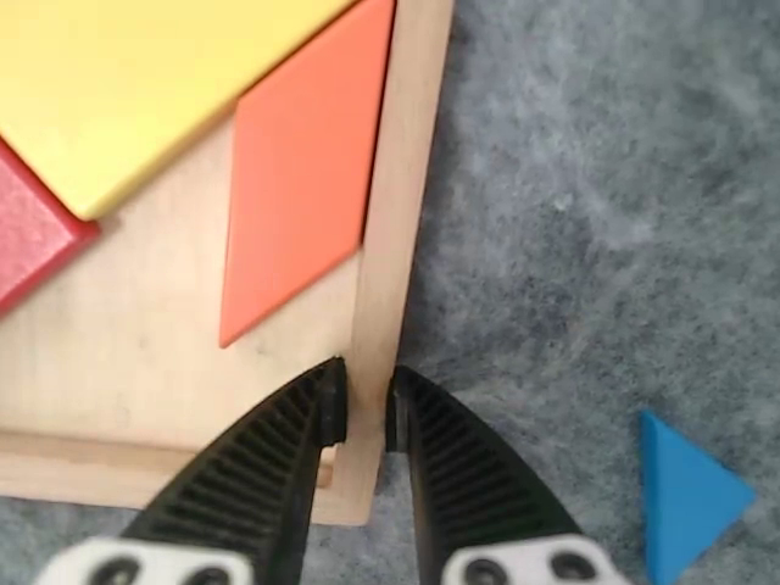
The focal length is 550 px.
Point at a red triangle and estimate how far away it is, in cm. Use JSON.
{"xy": [31, 237], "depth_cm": 10.8}
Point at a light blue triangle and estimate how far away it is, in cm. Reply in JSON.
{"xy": [683, 492], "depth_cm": 13.0}
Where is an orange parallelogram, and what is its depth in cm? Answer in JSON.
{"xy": [305, 184], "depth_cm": 10.7}
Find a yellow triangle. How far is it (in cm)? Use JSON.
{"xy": [146, 87], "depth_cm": 10.3}
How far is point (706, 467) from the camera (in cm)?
12.9
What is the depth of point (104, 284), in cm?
11.6
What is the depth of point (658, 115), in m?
0.11
